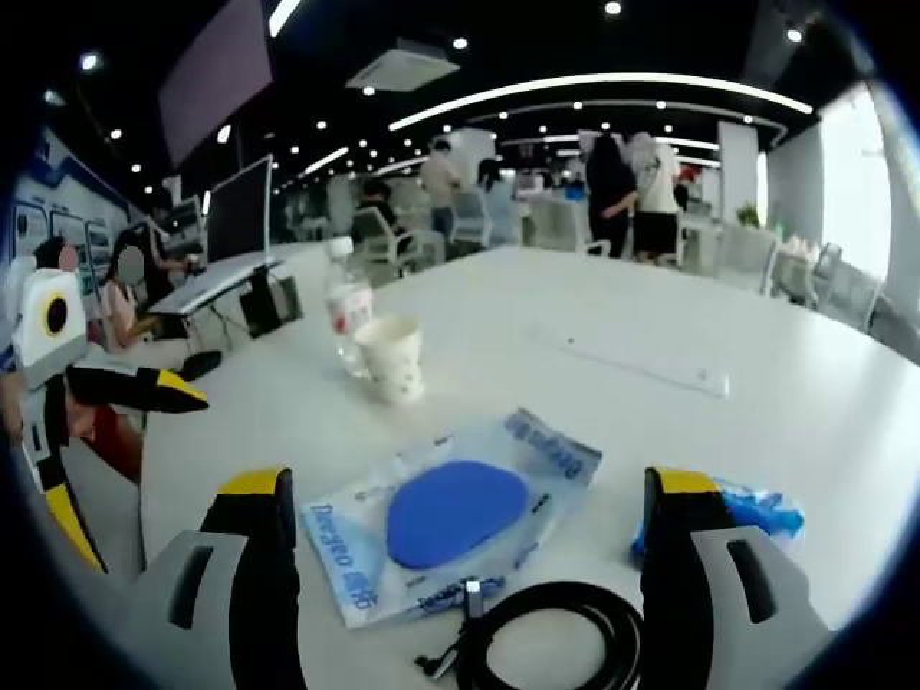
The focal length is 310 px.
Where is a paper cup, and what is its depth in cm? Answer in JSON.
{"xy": [397, 370], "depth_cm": 29.9}
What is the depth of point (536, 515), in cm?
18.3
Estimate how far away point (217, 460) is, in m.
0.23
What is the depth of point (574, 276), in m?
0.69
